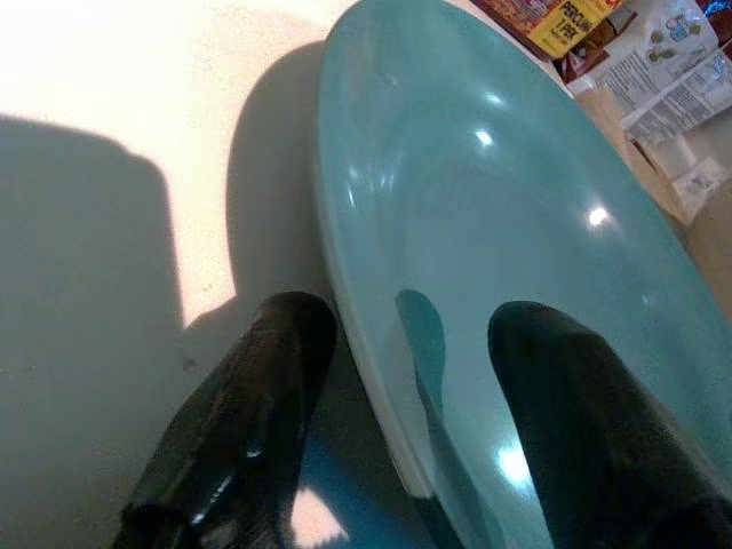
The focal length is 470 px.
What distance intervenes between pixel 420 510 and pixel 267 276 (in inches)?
2.38

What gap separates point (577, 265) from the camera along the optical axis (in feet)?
0.681

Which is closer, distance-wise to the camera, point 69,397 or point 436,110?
point 69,397

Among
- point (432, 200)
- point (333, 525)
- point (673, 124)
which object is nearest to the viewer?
point (333, 525)

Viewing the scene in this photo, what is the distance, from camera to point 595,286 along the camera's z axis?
21.0 cm

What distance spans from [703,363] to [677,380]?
0.016 m

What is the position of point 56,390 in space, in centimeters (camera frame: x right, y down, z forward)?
(-5.1, 1.9, 7.5)

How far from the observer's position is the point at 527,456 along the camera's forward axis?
0.270 ft

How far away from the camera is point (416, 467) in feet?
0.233

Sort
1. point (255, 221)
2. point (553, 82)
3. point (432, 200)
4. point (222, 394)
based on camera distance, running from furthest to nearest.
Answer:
1. point (553, 82)
2. point (432, 200)
3. point (255, 221)
4. point (222, 394)

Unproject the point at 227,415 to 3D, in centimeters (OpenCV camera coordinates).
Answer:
(-2.0, 1.9, 6.3)

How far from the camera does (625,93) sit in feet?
1.301

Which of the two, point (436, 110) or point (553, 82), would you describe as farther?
point (553, 82)

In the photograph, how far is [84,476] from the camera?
72mm

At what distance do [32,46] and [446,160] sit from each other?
0.402 feet

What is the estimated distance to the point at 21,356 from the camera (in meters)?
0.074

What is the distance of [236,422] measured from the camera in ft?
0.204

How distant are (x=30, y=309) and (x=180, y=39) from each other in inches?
3.24

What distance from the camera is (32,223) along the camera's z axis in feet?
0.273

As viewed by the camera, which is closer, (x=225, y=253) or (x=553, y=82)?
(x=225, y=253)

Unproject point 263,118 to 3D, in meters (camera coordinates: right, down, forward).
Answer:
(-0.030, -0.043, 0.128)
